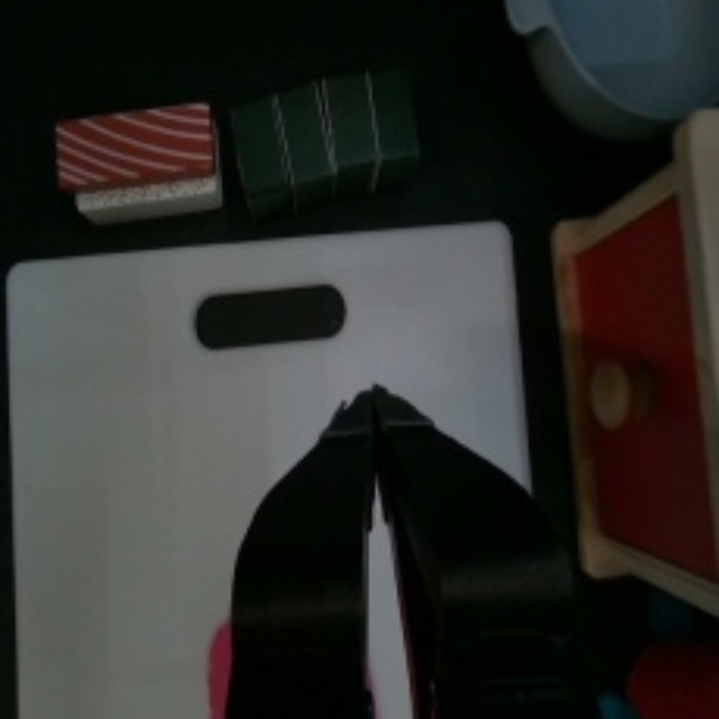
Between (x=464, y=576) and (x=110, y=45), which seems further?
(x=110, y=45)

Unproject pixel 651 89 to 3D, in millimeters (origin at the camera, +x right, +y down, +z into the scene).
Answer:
(164, -114, 277)

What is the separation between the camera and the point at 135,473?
248 millimetres

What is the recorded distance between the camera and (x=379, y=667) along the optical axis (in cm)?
25.2

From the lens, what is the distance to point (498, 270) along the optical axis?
27.0 cm

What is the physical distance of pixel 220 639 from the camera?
24.8 centimetres

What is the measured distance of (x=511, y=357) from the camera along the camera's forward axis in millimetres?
266

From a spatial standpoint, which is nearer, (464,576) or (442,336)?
(464,576)

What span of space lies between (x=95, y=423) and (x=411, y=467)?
21.1 centimetres

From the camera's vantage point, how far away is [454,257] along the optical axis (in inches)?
10.54

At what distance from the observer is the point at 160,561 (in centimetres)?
24.7

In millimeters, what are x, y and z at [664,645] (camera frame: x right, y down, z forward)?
(165, 116, 266)

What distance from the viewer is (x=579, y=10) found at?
28.5 cm

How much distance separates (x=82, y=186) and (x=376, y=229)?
14.6cm

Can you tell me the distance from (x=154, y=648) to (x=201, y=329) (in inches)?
4.90

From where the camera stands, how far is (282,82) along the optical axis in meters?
0.266

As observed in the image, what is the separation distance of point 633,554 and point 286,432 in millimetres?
174

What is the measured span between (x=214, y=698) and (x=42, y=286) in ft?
0.600

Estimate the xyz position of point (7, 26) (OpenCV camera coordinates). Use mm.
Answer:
(-188, -133, 254)

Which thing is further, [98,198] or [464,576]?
[98,198]

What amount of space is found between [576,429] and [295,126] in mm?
185
